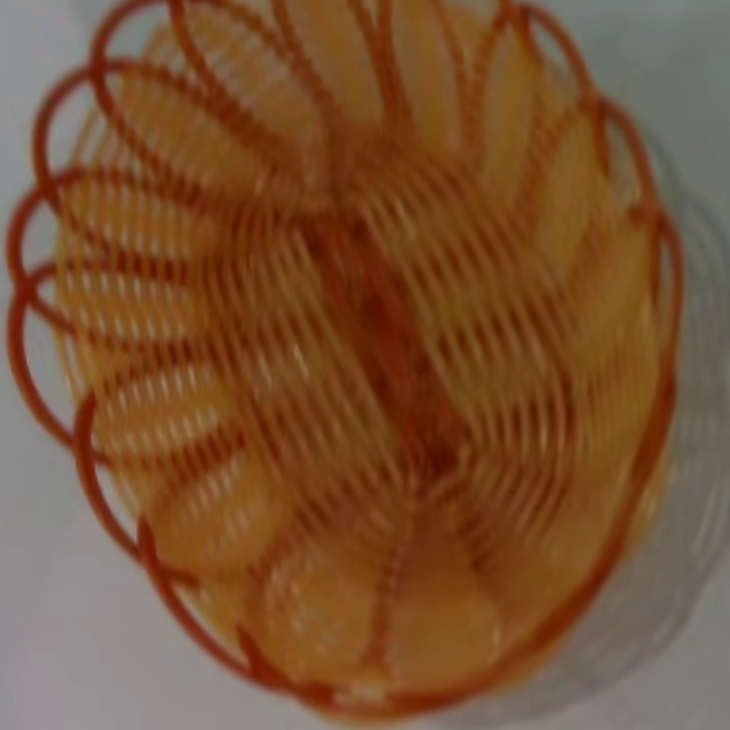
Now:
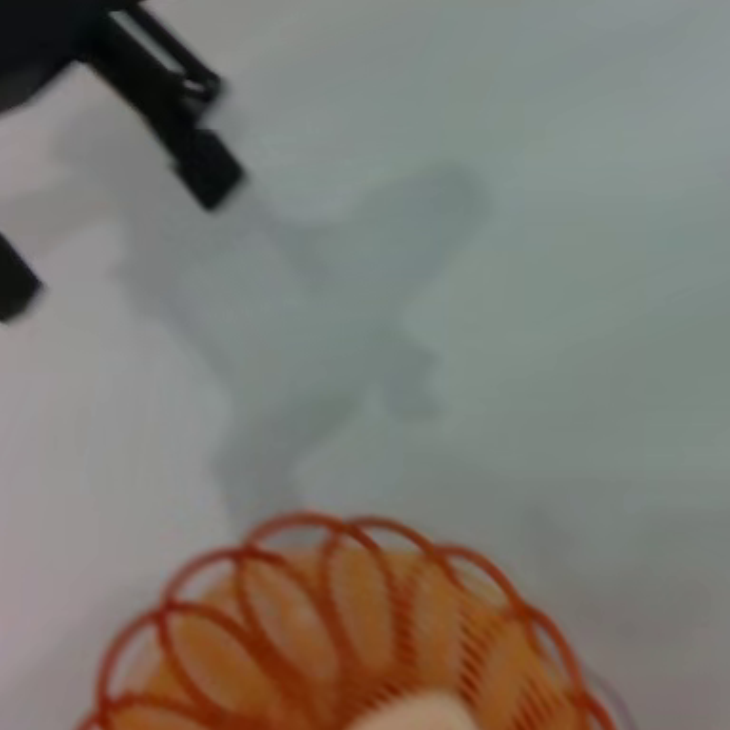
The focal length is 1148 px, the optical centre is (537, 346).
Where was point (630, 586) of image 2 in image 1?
[662, 4]
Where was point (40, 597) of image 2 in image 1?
out of view
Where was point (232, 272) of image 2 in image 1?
out of view
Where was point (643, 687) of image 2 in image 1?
[684, 112]
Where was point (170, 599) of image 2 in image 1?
[101, 55]
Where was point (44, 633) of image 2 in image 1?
[9, 146]
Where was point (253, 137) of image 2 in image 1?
out of view
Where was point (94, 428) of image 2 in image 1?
out of view
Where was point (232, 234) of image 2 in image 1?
out of view
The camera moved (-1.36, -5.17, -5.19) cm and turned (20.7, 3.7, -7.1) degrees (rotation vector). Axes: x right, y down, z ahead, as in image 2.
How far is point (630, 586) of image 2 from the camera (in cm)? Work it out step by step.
In image 1: (662, 4)
Lens distortion: small
Without the rotation = (662, 4) rotated by (-20.7, -3.7, 7.1) degrees = (598, 441)
Parallax in y = 441 - 586 = -145 px
Pixels from centre = 441 - 346 = 95 px
Depth = (focal length * move down - pixels from centre * move ahead) / parallax = (1148 * (-5.17) - 95 * (-5.19)) / (-145) = (-5935.16 - (-493.05)) / (-145) = -5442.11 / (-145) = 37.5 cm
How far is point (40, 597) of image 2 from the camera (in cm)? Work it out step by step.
In image 1: out of view, so can't triangulate
Depth: about 40.0 cm
